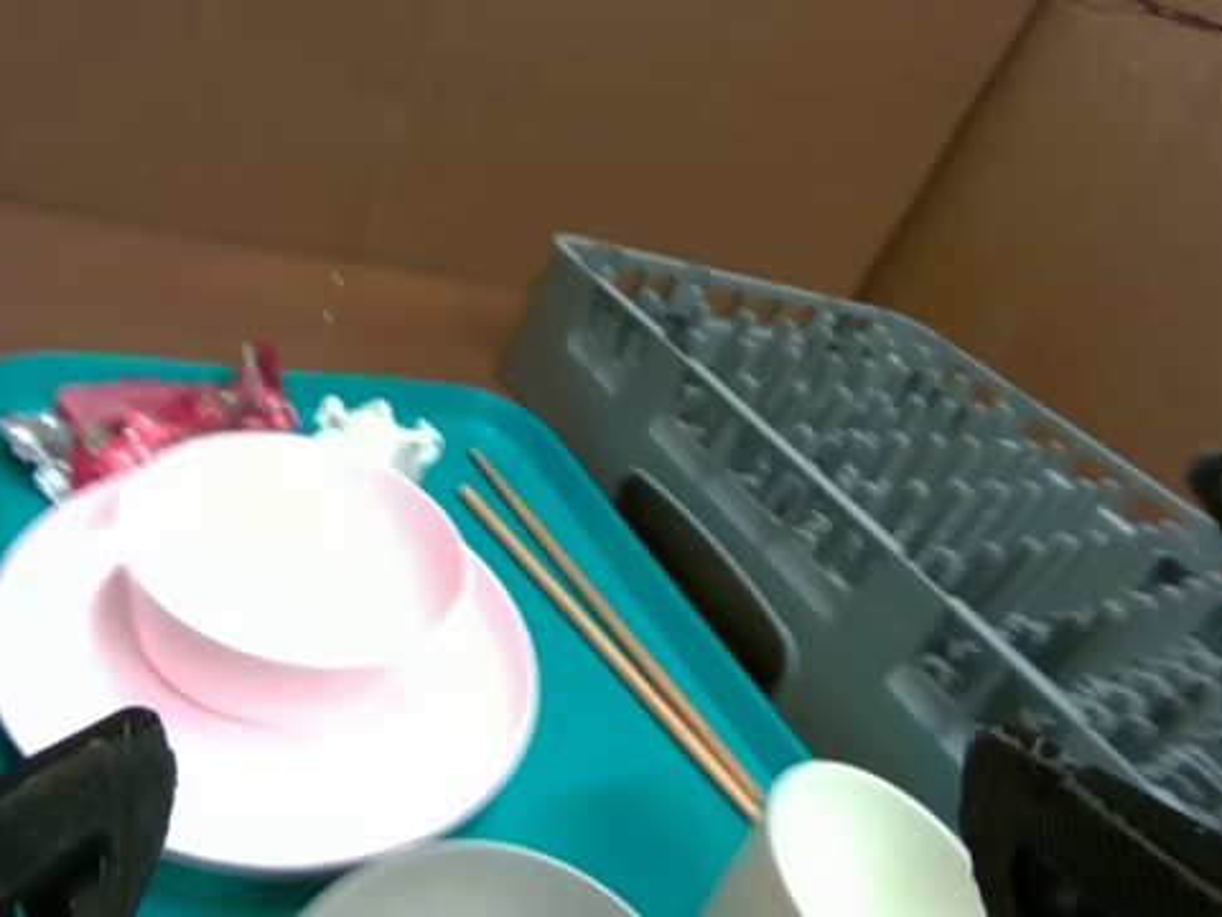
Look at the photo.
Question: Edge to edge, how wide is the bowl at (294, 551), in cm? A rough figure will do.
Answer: Roughly 12 centimetres.

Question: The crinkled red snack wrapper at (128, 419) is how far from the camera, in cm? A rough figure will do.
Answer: Roughly 34 centimetres.

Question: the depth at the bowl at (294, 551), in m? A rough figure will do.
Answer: Roughly 0.33 metres.

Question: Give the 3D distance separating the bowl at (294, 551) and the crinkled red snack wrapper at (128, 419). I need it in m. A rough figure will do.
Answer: Roughly 0.09 metres.

